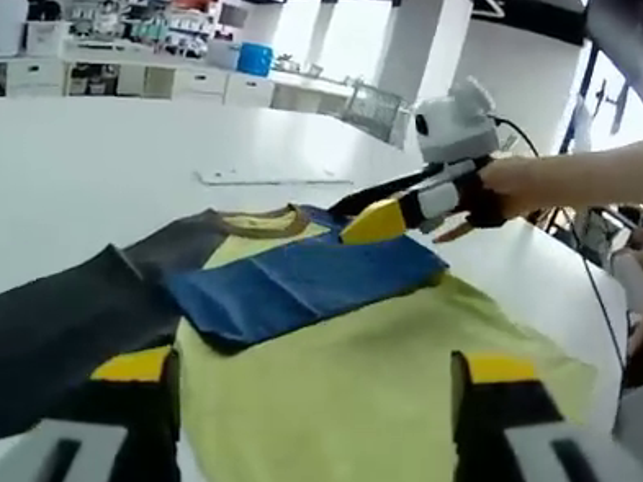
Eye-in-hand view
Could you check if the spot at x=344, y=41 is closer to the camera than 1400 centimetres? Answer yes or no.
yes
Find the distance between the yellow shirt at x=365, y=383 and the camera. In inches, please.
9.4 inches from the camera.
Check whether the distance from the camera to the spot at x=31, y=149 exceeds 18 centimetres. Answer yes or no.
yes
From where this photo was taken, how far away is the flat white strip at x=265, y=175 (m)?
I'd say 0.546 metres.
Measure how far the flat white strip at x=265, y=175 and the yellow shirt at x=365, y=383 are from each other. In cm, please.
About 39.3 centimetres apart.
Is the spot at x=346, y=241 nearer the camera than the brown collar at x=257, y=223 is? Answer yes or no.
yes
